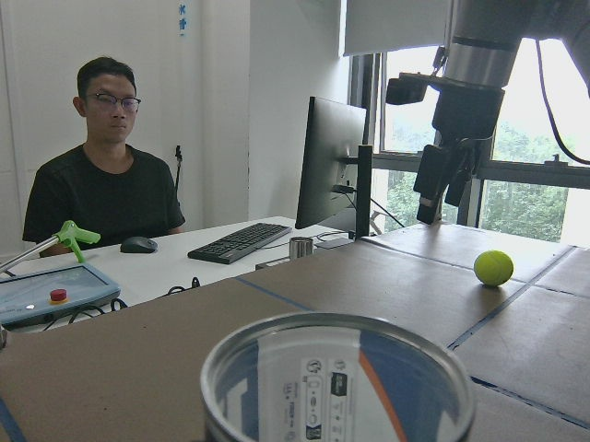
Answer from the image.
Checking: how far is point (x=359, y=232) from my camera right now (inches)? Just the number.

48.3

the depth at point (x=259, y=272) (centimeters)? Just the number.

83.5

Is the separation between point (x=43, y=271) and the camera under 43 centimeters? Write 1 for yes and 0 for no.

0

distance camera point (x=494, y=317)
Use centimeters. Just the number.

66.7

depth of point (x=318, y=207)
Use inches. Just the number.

44.2

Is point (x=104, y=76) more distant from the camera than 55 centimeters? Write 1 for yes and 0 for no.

1

